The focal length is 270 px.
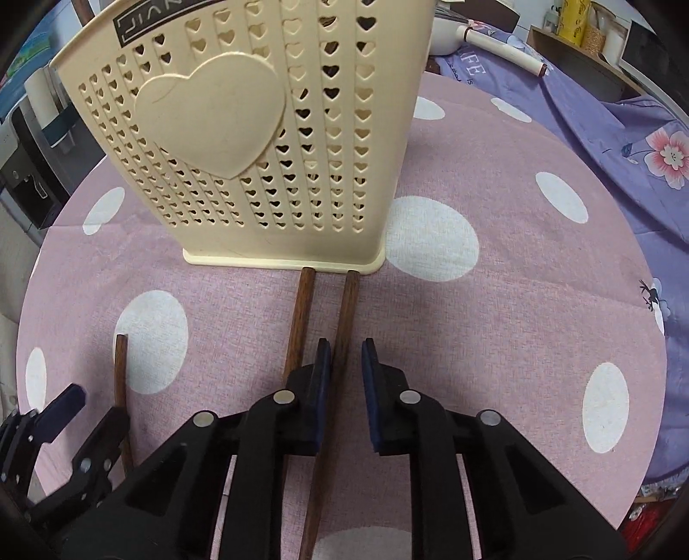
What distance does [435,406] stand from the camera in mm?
73

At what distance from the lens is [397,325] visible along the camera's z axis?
0.445 feet

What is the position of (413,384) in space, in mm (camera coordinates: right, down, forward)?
(34, 53, 121)

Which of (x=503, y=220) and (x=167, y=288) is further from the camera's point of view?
(x=503, y=220)

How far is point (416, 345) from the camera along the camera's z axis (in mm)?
130

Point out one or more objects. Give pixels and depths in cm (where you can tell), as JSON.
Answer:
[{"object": "cream heart-pattern utensil holder", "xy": [258, 150], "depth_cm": 8.0}, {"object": "single brown chopstick", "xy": [120, 370]}]

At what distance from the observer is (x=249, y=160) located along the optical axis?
0.273 ft

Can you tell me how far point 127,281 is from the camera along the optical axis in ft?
0.491

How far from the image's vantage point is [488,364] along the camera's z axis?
0.404 ft

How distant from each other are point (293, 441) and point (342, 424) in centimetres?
5.4

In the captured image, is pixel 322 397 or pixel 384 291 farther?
pixel 384 291

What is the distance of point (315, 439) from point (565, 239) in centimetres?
23.4

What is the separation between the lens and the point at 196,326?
0.444 ft

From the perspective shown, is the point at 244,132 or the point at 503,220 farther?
the point at 503,220

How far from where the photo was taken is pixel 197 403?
0.375 ft

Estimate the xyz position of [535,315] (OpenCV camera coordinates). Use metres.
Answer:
(0.122, 0.024, 0.135)

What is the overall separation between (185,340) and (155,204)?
78mm

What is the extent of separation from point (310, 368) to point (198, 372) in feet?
0.237
